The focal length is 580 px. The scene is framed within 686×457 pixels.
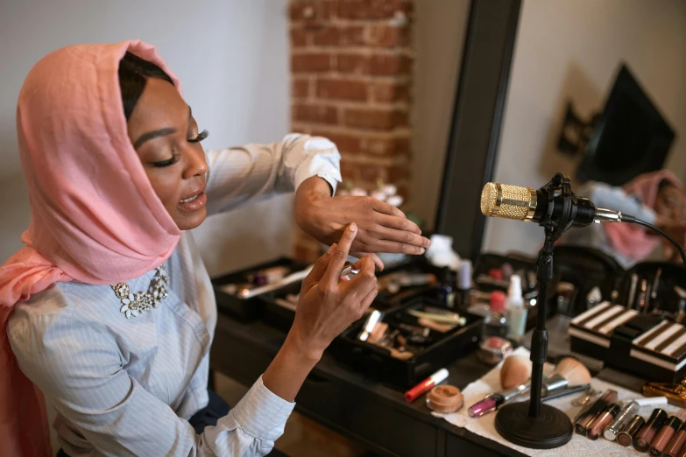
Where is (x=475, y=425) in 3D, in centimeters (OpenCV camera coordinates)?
(20, 30, 87)

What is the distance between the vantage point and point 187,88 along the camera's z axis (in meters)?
1.43

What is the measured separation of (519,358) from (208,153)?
2.12ft

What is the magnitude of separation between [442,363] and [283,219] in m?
0.88

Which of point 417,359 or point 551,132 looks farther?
point 551,132

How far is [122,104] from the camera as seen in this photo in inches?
26.1

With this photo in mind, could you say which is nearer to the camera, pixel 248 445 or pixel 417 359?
pixel 248 445

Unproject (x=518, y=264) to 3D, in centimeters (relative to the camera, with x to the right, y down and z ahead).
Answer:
(39, 8, 128)

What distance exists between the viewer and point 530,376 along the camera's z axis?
0.95 metres

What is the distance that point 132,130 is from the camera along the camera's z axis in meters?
0.68

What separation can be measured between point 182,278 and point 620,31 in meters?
1.14

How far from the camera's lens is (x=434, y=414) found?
2.94 ft

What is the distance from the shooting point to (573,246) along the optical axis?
1.32 meters

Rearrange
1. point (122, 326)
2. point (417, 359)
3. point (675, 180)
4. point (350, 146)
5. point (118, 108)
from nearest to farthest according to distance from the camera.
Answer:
point (118, 108) → point (122, 326) → point (417, 359) → point (675, 180) → point (350, 146)

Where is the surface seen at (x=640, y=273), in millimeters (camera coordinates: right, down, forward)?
(597, 91, 1159)

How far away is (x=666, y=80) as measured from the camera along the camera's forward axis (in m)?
1.34

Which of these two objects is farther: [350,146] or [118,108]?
[350,146]

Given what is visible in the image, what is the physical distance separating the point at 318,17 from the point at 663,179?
0.99 m

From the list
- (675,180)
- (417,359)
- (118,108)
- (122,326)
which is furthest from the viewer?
(675,180)

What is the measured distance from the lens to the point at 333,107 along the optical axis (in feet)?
5.49

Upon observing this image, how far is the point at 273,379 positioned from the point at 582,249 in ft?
2.80

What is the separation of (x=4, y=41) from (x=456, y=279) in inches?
40.4

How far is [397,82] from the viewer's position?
62.3 inches
